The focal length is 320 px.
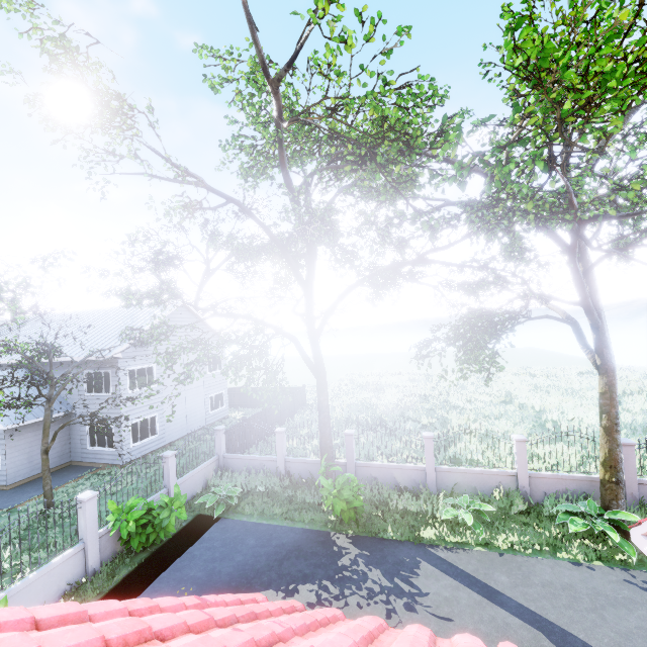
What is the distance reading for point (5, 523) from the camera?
41.5 feet

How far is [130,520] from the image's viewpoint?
10.0 meters

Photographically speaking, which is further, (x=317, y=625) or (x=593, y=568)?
(x=593, y=568)

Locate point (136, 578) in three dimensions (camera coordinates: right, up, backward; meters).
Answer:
(-5.54, -7.59, -9.62)

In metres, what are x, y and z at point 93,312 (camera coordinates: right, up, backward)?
(-16.81, 0.78, -23.64)

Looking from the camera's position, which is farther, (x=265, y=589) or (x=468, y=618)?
(x=265, y=589)

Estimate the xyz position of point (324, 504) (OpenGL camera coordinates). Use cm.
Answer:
(2, -733, -1307)

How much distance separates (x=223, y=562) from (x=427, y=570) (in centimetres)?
616

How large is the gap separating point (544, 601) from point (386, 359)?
61.1 meters

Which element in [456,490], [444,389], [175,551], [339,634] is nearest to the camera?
[339,634]

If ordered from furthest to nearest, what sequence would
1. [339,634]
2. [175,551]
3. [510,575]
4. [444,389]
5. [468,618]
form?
[444,389], [175,551], [510,575], [468,618], [339,634]

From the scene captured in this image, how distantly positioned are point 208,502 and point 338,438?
29.2 feet

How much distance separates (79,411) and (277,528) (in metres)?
14.0

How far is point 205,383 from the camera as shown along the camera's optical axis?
24.4m

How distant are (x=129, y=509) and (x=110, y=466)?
31.1ft

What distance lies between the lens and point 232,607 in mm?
3215

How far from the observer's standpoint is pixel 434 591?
852 cm

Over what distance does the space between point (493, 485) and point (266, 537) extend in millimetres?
8750

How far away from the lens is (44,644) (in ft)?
5.13

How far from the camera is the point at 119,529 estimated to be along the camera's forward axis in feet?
35.1

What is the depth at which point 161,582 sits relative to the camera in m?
9.44

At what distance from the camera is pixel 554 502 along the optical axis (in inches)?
464

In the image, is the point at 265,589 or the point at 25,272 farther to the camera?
the point at 265,589
